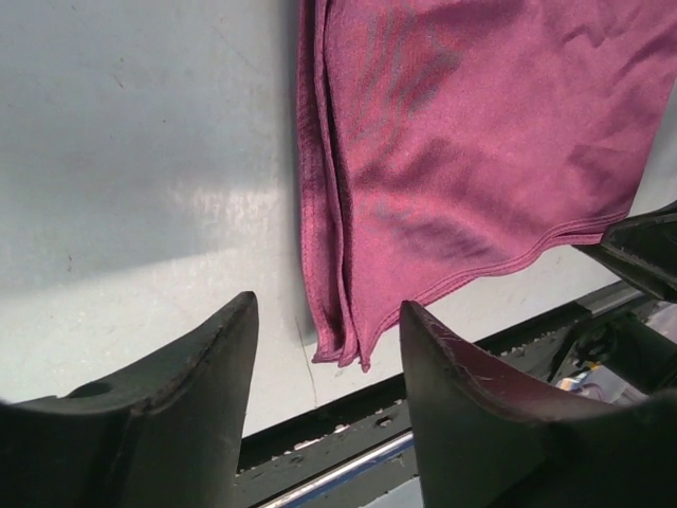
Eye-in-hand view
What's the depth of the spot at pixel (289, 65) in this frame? 5.6 in.
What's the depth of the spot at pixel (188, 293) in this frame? 6.5 in.
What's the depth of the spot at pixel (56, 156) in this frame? 4.6 in.
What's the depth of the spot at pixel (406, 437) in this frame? 13.7 in.
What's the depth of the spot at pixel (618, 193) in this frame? 11.8 in.
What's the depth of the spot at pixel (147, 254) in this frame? 5.8 in.
